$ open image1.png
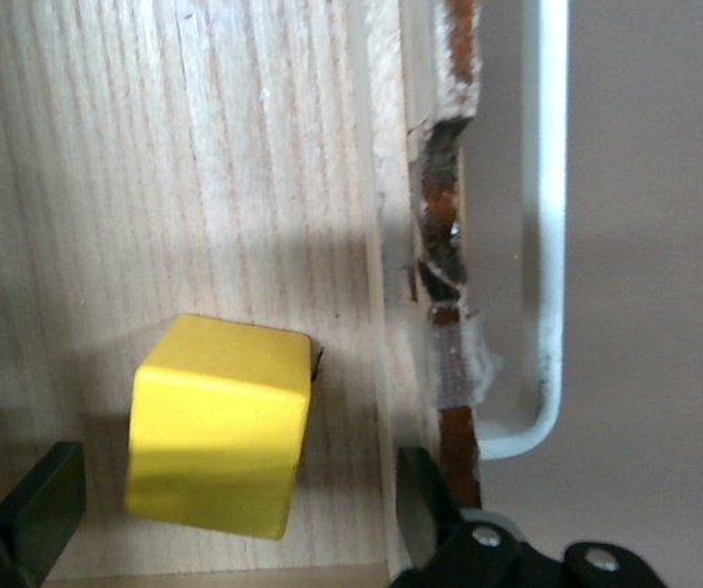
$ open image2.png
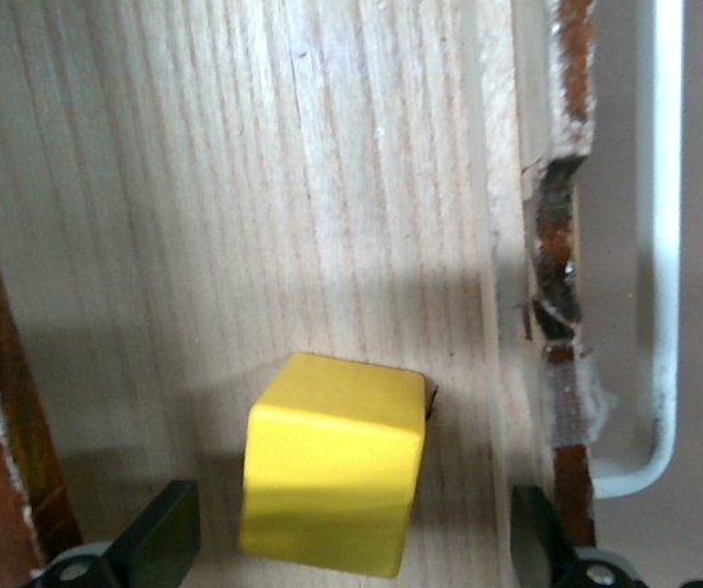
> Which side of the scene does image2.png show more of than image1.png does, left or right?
left
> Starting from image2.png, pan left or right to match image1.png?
right
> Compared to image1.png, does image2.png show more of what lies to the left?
yes
